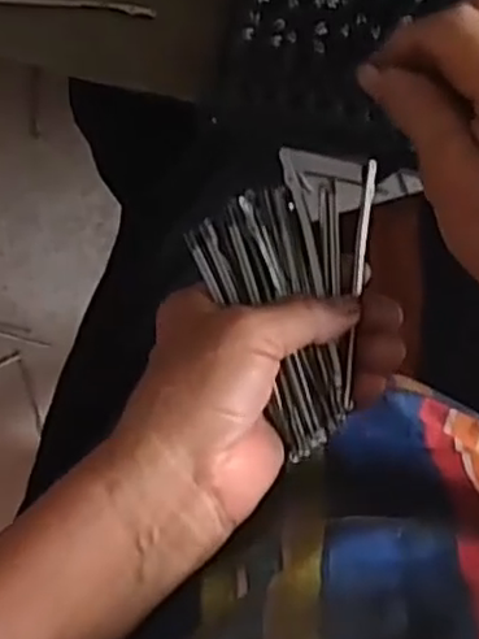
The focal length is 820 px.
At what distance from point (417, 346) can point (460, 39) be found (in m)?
0.280

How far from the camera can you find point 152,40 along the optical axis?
1.461 ft

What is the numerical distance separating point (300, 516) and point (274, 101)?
18.6cm

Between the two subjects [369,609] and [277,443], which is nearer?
[369,609]

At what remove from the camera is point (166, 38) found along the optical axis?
446mm

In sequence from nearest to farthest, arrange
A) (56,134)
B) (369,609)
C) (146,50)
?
(369,609), (146,50), (56,134)

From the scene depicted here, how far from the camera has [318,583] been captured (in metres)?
0.286

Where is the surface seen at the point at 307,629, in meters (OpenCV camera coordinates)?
(0.022, 0.102, 0.272)

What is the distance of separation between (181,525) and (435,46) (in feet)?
0.624

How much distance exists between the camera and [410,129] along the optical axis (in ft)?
0.975

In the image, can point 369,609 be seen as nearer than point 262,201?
Yes

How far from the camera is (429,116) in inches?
11.42

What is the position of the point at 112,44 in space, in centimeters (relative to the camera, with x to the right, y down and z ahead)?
(-7.0, -15.0, 44.5)

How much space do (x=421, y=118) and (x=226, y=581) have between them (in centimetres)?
18.6

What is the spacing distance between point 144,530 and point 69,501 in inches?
1.14

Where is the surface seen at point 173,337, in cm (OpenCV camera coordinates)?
(-2.6, 0.7, 32.6)

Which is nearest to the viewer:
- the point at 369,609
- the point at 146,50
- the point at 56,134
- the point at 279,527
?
the point at 369,609

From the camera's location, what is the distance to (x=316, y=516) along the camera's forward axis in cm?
33.1

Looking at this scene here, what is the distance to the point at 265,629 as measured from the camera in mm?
272

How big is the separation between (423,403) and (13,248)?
640 mm

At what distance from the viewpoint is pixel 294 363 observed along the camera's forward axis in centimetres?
34.4

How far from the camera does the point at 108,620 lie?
297 millimetres

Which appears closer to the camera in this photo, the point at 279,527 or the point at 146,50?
the point at 279,527
